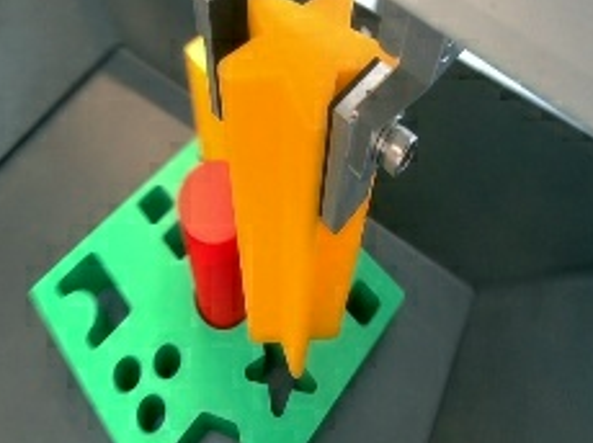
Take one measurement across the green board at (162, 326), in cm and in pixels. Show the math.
Real span ~ 23.7 cm
Edges: (64, 260), (313, 430)
Span in the image = sqrt((313 - 64)**2 + (430 - 260)**2) = 301 px
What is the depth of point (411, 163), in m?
0.379
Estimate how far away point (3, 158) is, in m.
0.462
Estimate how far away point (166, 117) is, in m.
0.493
